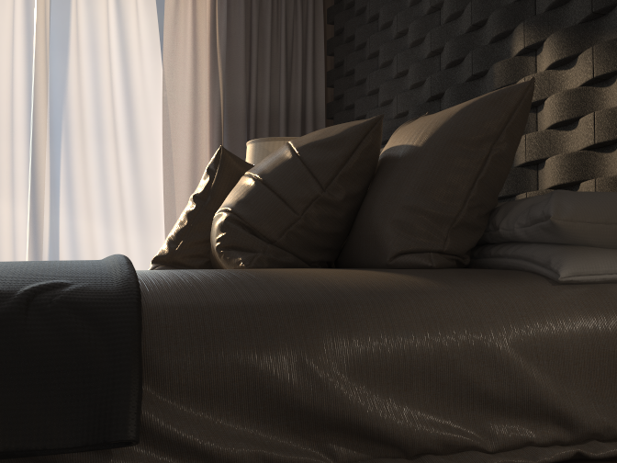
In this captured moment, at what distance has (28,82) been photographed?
451 cm

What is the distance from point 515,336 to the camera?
148 cm

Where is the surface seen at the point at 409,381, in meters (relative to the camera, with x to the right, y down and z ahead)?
(0.18, 0.26, 1.42)

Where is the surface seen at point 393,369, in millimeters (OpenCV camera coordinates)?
(148, 242, 1410)

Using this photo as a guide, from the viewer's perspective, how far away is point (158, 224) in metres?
4.71

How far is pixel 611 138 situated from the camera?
2.22 m

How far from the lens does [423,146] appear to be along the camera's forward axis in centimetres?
198

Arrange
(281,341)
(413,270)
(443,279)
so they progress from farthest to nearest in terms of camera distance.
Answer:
(413,270) > (443,279) > (281,341)

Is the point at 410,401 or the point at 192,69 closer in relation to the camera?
the point at 410,401

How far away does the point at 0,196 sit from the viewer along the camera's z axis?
14.3 ft

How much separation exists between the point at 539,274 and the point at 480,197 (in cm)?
28

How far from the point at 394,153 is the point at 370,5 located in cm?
242

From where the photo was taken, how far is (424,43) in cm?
361

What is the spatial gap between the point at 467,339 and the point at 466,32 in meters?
2.03

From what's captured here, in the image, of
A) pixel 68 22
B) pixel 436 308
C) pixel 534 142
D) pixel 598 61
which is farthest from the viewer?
pixel 68 22

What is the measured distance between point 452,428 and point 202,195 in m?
1.30

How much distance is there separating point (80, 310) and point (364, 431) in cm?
49

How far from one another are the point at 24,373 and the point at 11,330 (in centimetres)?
7

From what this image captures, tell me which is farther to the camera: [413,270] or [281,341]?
[413,270]

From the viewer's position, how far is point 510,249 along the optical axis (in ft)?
6.18

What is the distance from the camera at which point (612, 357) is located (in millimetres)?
1521

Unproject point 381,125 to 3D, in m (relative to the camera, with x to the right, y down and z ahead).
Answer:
(0.18, -0.27, 2.03)

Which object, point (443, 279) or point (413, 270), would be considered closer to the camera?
point (443, 279)
